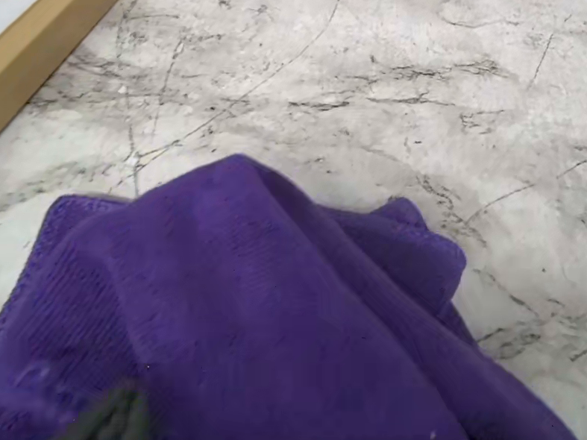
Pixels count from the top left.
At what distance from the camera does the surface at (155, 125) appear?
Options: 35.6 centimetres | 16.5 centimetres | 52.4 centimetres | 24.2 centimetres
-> 24.2 centimetres
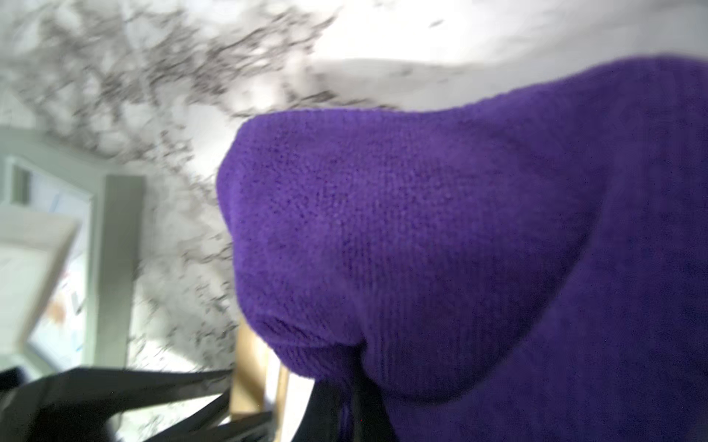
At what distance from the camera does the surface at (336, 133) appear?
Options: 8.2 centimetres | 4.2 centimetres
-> 8.2 centimetres
